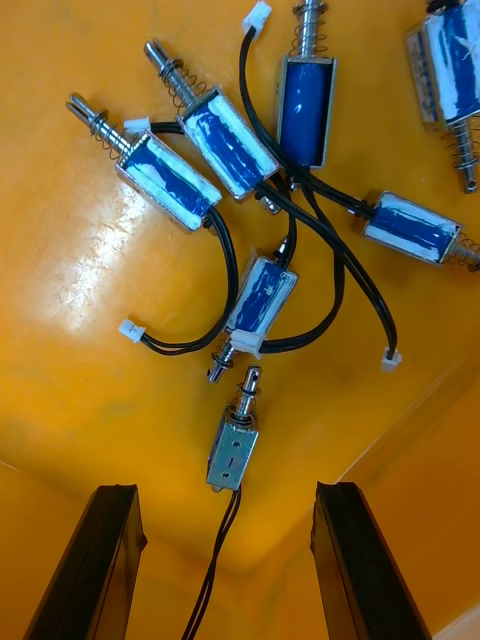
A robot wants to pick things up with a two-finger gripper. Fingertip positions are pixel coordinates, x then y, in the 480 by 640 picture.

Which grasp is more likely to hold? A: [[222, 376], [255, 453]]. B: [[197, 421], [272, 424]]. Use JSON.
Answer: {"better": "B", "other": "slips"}

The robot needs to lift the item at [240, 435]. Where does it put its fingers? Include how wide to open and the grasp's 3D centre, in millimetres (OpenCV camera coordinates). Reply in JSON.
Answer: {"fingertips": [[193, 414], [278, 436]], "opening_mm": 36, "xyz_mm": [2, 47, 160]}

